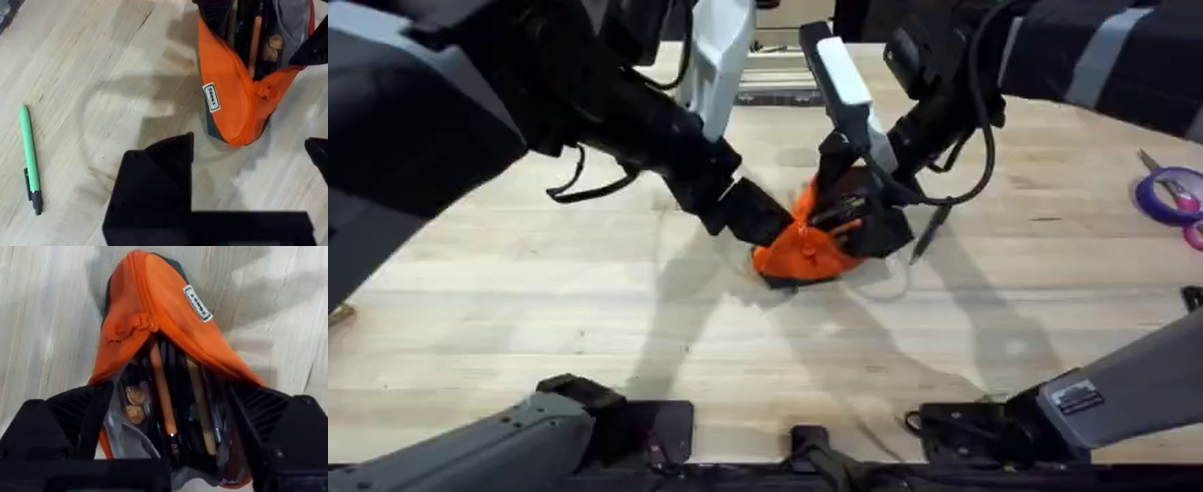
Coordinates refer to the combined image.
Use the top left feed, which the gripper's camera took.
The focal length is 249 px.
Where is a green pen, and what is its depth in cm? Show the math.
Location: (30, 158)
Opposite edges: (21, 106), (38, 215)
Size in the image = √((38 − 21)² + (215 − 106)²) = 110 px
Actual size ≈ 14.4 cm
Distance = focal length × actual size ÷ size in the image = 249 × 14.4 ÷ 110 = 32.6 cm
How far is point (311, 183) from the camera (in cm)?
39.1
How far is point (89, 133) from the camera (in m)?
0.341
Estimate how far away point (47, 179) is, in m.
0.336
